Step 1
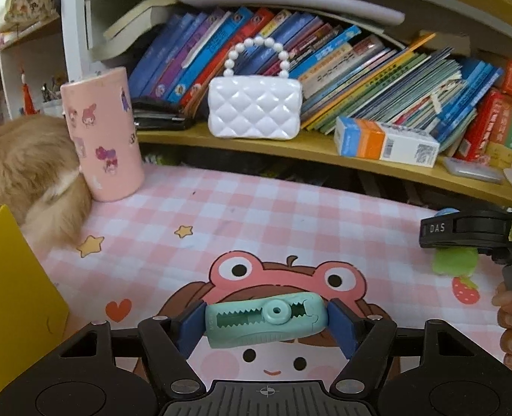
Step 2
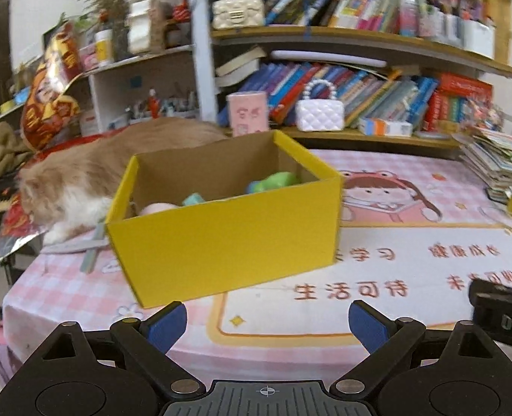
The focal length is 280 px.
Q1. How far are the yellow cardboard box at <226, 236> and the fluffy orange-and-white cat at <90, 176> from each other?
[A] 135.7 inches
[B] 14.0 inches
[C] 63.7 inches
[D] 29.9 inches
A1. [B]

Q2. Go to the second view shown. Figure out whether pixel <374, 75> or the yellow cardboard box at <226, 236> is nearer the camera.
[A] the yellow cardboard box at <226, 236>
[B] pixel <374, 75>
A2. [A]

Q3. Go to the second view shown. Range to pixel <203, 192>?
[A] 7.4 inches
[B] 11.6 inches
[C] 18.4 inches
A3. [C]

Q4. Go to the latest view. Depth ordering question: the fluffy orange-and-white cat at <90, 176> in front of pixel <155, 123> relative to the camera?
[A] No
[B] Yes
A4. [B]

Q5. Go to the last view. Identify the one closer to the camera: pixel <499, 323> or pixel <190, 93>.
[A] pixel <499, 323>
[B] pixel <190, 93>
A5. [A]

